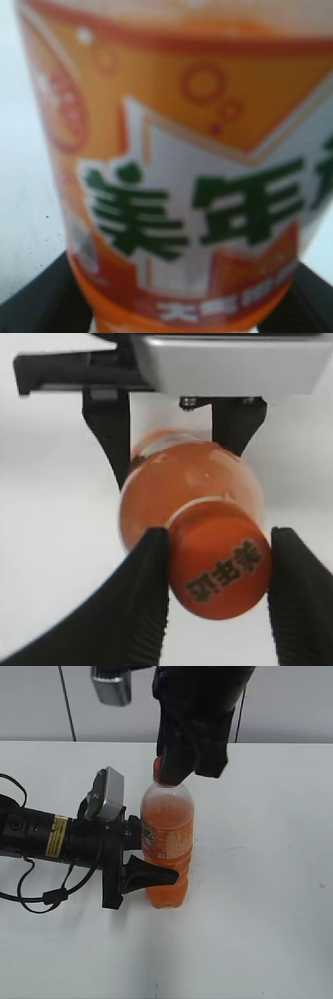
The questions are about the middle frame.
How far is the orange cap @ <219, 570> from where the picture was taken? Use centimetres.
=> Approx. 11.0cm.
